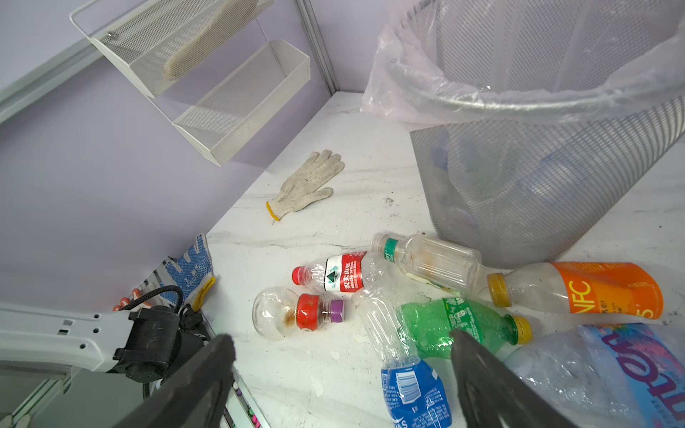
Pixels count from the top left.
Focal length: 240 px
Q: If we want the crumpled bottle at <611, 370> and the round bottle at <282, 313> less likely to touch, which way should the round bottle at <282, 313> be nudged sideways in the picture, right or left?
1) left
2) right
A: 1
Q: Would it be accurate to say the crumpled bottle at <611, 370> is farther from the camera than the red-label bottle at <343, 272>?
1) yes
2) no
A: 2
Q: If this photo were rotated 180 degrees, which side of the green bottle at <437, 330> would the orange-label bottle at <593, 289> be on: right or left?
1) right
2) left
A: 2
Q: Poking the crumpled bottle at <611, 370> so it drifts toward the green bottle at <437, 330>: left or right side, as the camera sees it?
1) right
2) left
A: 1
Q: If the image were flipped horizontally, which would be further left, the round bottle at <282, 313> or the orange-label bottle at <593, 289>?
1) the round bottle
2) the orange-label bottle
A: 2
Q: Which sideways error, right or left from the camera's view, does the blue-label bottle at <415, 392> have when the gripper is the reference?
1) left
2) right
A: 2
